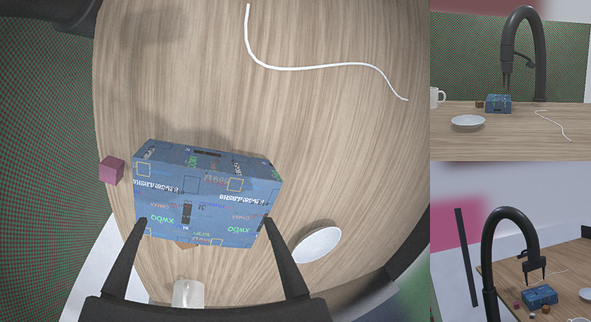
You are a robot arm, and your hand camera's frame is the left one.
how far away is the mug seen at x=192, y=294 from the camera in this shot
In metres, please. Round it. 0.34
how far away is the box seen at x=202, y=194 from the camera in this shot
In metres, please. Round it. 0.19
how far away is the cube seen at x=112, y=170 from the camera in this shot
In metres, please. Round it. 0.21
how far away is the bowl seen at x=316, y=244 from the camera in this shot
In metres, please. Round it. 0.33
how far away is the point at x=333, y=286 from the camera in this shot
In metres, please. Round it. 0.51
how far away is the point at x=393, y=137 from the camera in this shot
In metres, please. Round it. 0.22
